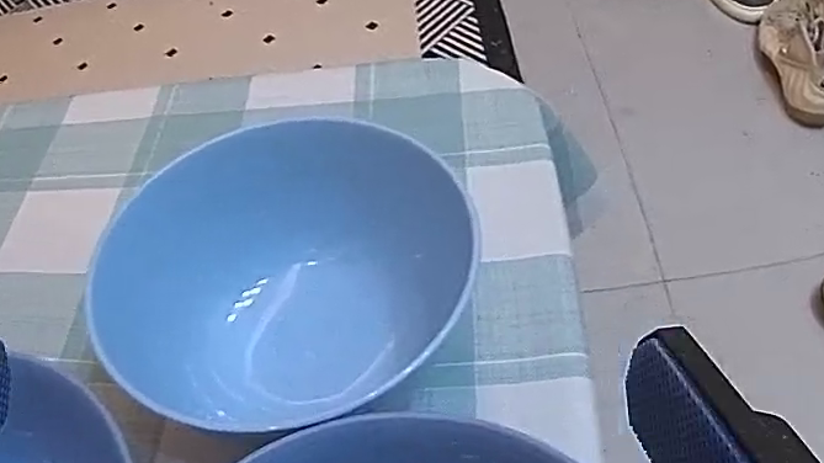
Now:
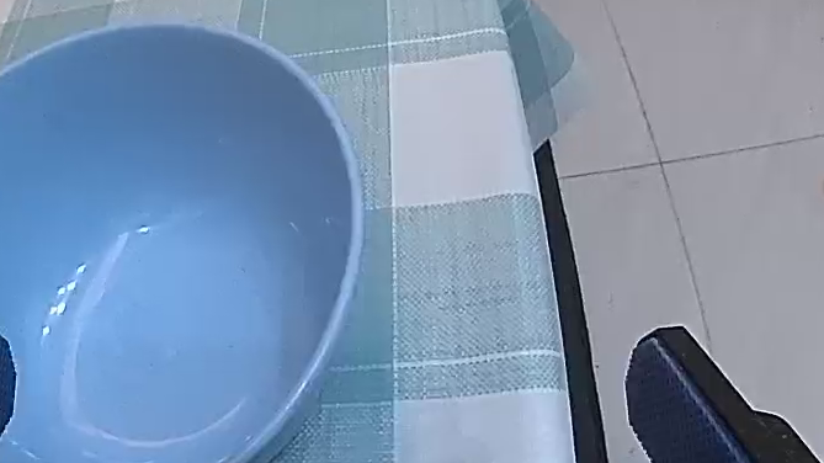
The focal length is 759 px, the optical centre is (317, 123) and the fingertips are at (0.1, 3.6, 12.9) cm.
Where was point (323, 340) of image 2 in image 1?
[433, 341]
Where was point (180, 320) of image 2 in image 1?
[283, 352]
